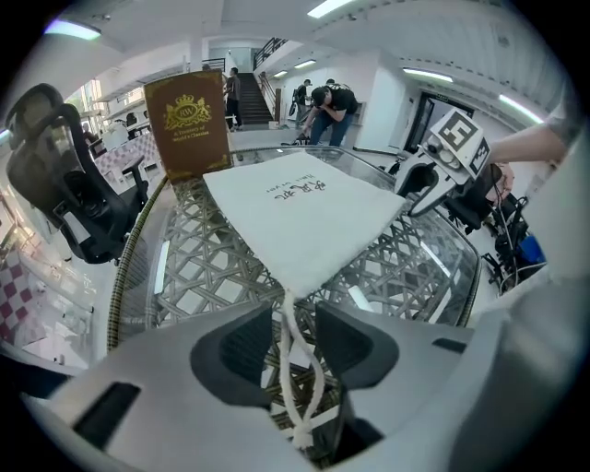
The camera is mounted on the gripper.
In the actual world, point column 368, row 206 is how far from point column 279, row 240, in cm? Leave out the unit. 15.0
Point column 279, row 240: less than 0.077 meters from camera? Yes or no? No.
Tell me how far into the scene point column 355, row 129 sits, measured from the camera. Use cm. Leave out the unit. 297.3
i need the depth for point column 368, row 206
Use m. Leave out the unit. 0.202
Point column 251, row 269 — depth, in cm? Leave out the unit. 14.5
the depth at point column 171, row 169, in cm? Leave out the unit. 23.5
